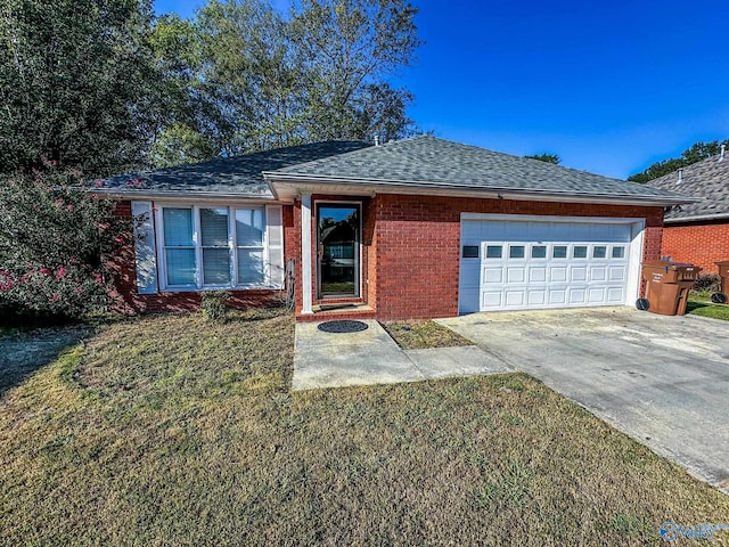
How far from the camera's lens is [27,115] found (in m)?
8.80

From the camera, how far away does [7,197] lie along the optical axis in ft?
21.4

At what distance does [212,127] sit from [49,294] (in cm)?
1646

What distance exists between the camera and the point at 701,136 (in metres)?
38.1

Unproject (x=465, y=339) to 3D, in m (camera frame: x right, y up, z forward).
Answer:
(1.69, -1.10, 5.78)

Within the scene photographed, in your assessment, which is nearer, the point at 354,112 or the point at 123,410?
the point at 123,410

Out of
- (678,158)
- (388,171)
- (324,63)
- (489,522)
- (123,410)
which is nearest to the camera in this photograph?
(489,522)

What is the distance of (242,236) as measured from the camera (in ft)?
27.0

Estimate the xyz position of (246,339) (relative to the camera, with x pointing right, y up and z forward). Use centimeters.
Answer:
(-198, -110, 580)

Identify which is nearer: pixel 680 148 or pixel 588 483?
pixel 588 483

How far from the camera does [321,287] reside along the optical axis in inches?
311

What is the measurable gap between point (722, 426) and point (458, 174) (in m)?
5.51

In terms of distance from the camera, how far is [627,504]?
2172 mm

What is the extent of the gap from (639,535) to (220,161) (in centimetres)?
1087

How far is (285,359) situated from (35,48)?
1085 cm

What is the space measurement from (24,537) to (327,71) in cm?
2170

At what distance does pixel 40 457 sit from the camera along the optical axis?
2.63 m

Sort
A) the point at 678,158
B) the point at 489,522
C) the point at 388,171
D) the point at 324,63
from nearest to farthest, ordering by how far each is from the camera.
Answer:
the point at 489,522
the point at 388,171
the point at 324,63
the point at 678,158

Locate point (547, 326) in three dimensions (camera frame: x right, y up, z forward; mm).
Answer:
(3557, -1030, 6723)

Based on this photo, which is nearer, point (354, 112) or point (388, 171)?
point (388, 171)

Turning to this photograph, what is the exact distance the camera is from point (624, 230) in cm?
861

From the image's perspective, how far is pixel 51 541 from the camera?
1892mm

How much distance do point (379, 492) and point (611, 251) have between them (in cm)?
893
